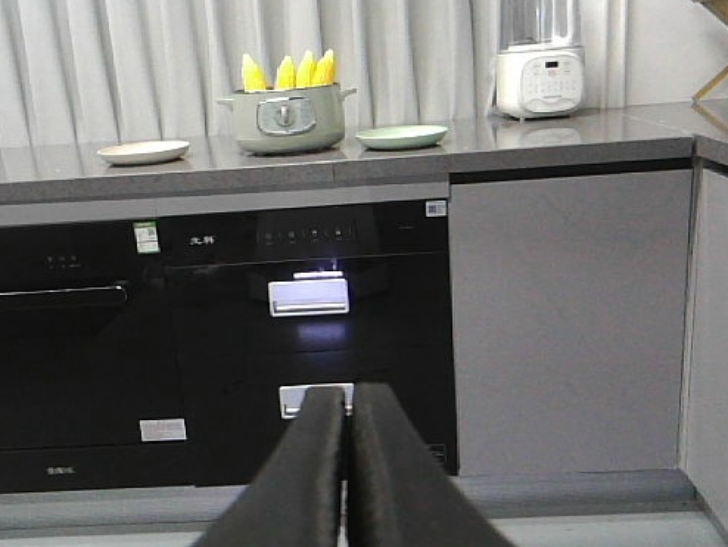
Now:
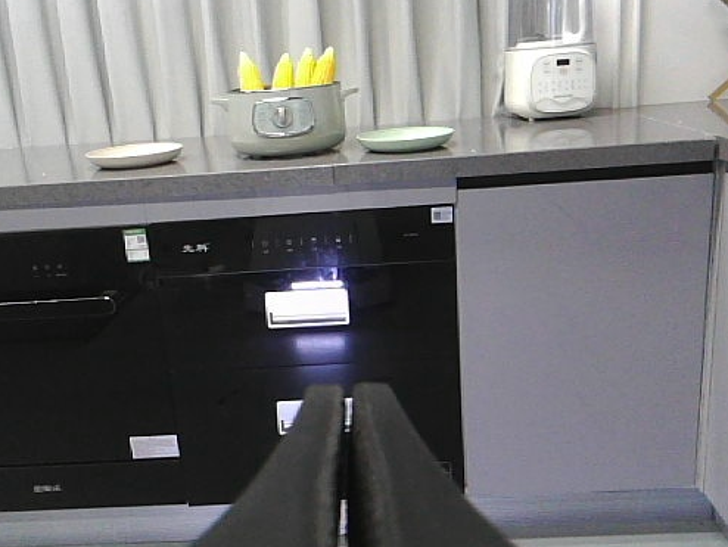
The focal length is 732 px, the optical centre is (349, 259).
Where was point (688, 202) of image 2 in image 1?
[668, 196]
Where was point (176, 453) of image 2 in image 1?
[183, 436]
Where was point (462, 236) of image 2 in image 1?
[454, 229]
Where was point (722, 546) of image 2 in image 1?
[704, 525]
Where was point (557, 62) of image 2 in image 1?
[546, 64]
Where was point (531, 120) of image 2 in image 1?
[522, 119]
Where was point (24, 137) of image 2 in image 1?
[35, 136]
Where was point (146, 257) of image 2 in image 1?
[156, 248]
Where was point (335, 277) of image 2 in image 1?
[335, 268]
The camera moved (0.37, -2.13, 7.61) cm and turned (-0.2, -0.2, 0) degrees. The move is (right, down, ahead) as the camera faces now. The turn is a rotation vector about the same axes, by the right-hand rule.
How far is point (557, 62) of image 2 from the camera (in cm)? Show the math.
In image 1: (546, 64)
Lens distortion: small
With the camera's turn undone = (546, 64) rotated by (0.2, 0.2, 0) degrees = (549, 61)
Parallax in x = 549 - 557 = -8 px, too small to triangulate
Depth: about 167.3 cm
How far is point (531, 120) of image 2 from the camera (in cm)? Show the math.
In image 1: (522, 119)
Lens distortion: small
With the camera's turn undone = (522, 119) rotated by (0.2, 0.2, 0) degrees = (525, 116)
Parallax in x = 525 - 531 = -6 px, too small to triangulate
Depth: about 174.9 cm
